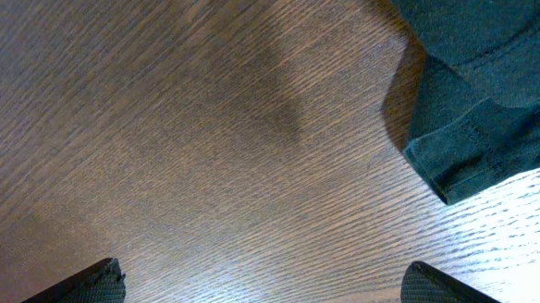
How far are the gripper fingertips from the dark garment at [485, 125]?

108 mm

